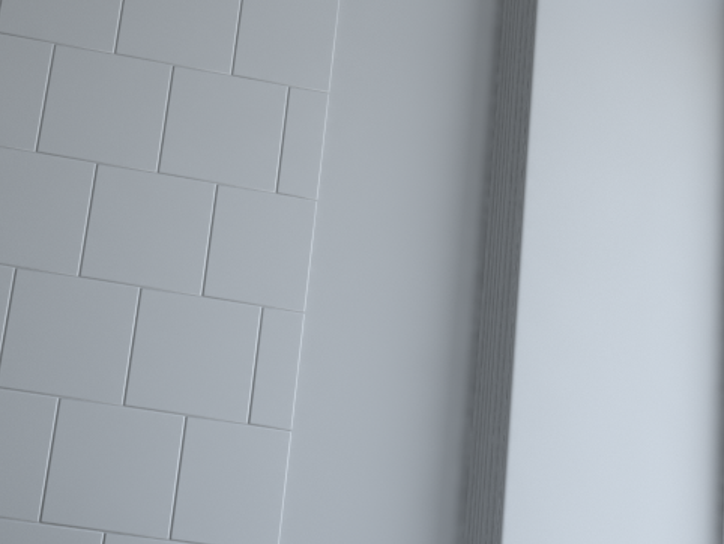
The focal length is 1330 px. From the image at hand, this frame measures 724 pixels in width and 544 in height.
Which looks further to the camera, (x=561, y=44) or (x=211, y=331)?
(x=561, y=44)

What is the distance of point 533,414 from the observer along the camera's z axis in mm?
1760

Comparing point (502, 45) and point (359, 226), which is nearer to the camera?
point (359, 226)

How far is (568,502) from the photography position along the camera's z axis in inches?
68.1

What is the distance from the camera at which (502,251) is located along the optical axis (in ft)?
6.12

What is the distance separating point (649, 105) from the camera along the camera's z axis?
1.95 metres

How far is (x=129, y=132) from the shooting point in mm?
1854

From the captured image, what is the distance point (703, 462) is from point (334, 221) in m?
0.60

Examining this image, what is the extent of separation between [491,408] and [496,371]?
50 millimetres

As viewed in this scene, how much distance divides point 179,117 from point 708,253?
30.0 inches

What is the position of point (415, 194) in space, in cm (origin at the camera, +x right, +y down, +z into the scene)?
(8, -11, 192)

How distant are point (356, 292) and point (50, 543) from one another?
21.2 inches

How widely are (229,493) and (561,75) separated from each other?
29.8 inches

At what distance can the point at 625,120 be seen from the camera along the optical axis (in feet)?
6.34

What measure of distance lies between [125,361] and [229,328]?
0.15 meters

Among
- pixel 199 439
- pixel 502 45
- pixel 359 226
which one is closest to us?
pixel 199 439

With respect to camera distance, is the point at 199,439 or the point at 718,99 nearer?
the point at 199,439

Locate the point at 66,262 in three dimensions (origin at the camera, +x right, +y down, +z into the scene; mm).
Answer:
(-396, -13, 1774)

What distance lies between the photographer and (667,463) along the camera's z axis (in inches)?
70.0

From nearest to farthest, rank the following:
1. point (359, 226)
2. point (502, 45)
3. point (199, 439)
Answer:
point (199, 439) → point (359, 226) → point (502, 45)

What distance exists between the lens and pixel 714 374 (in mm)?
1835

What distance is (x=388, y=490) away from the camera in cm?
177

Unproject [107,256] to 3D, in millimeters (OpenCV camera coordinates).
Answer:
(-344, -21, 1790)
